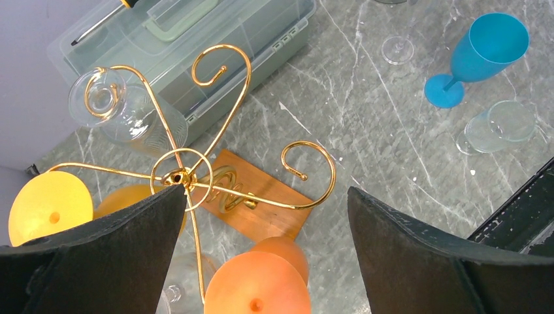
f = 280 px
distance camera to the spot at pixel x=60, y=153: 63.1 cm
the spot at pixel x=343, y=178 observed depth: 54.7 cm
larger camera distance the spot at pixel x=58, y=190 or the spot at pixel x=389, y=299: the spot at pixel x=58, y=190
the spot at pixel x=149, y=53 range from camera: 41.0 cm
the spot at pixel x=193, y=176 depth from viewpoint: 25.1 cm
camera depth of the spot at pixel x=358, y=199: 12.8 cm
